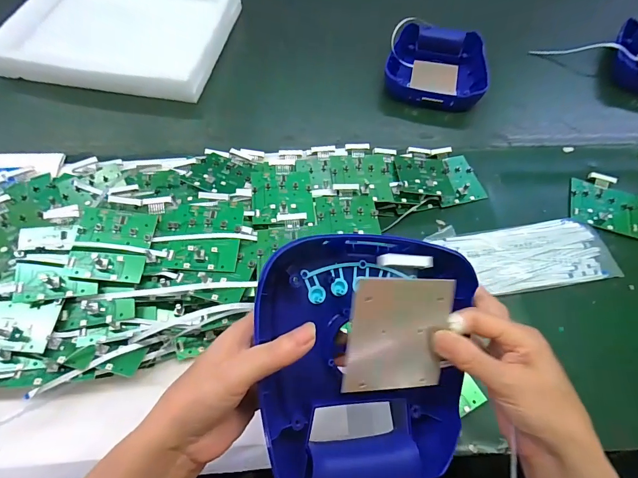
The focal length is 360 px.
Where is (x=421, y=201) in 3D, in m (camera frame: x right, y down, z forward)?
(0.140, -0.051, 0.492)

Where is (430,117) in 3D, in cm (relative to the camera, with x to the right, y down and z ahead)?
(19.2, -21.0, 62.2)

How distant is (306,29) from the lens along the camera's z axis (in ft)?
2.680

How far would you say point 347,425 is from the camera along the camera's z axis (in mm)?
360

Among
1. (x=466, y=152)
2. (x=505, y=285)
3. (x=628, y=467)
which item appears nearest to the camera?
(x=505, y=285)

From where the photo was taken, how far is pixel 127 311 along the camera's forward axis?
1.210 feet

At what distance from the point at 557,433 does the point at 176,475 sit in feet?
0.778

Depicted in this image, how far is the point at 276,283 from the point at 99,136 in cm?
54.3

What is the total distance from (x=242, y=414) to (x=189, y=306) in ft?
0.575

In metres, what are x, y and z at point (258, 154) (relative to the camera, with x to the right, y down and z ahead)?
(-0.087, -0.123, 0.525)

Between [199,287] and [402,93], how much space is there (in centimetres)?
46.8

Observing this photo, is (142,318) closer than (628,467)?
Yes

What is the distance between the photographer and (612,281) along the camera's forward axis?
0.452 m

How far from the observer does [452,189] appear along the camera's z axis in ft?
1.676

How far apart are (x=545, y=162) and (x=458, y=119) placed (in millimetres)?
154

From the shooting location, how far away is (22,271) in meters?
0.365

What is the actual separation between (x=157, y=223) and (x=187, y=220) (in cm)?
3.3

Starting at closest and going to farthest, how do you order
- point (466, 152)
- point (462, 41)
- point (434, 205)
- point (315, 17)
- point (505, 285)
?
point (505, 285), point (434, 205), point (466, 152), point (462, 41), point (315, 17)

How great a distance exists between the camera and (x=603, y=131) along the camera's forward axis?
623 millimetres

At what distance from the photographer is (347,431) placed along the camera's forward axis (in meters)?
0.358

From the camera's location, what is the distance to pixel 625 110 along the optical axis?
0.669m

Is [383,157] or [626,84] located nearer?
[383,157]

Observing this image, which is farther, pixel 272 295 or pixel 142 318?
pixel 142 318
